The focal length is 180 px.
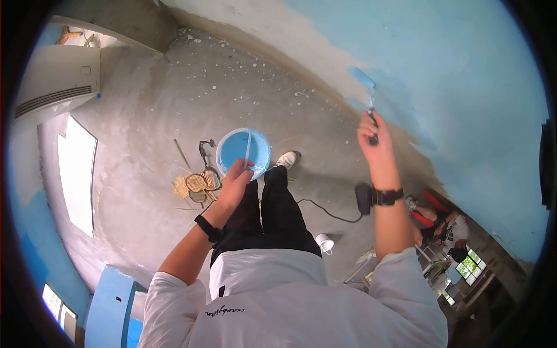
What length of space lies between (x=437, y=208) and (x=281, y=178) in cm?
208.2

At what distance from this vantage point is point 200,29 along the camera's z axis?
2.501 feet

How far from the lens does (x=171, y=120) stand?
95.6 cm

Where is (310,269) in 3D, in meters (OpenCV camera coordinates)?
(0.092, 0.329, 0.491)

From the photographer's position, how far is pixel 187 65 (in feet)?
2.80

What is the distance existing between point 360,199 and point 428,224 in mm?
2158

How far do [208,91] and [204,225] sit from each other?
88.7cm

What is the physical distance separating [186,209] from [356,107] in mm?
1354

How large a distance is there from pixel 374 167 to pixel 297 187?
1.03 metres

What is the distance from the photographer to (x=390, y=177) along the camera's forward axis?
330mm

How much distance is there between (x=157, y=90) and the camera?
85.1cm

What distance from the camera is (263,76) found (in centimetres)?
100.4

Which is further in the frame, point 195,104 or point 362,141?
point 195,104

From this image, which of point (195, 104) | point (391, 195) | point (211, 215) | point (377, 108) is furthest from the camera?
point (195, 104)

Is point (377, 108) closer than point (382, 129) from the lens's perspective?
No

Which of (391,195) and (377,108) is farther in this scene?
(377,108)

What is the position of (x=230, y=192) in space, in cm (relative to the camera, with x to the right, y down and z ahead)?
(-11.2, 6.1, 38.4)

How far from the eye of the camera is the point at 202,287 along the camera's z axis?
29.5 cm

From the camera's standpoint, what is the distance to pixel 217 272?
0.45m

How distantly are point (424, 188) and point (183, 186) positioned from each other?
2731 millimetres

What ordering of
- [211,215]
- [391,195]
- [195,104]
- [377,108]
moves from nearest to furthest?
1. [391,195]
2. [211,215]
3. [377,108]
4. [195,104]

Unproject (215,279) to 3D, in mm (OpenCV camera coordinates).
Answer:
(-200, 347, 439)

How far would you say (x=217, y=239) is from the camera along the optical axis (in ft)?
1.21
